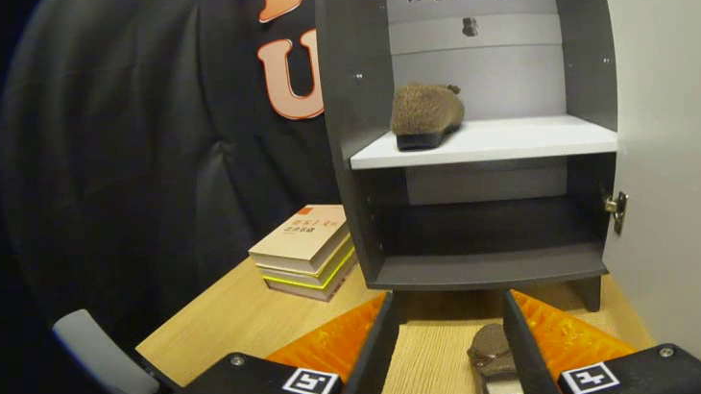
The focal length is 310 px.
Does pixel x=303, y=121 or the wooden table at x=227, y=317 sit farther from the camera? Between the wooden table at x=227, y=317 and pixel x=303, y=121, the one that lies farther from the camera is pixel x=303, y=121.
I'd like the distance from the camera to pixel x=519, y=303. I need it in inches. Pixel x=519, y=303 has a depth from the camera of 4.8 in.
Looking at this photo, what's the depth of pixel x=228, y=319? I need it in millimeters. Pixel x=228, y=319 is at a depth of 554 mm.
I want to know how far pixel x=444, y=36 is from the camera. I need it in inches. Pixel x=444, y=36 lies at roughly 19.9 in from the camera.
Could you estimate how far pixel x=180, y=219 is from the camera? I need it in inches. From where the picture was taken, pixel x=180, y=219 is about 36.1 in away.
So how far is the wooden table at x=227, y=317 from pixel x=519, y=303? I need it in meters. The actual distance between the wooden table at x=227, y=317 and pixel x=519, y=303 is close to 0.596 m.
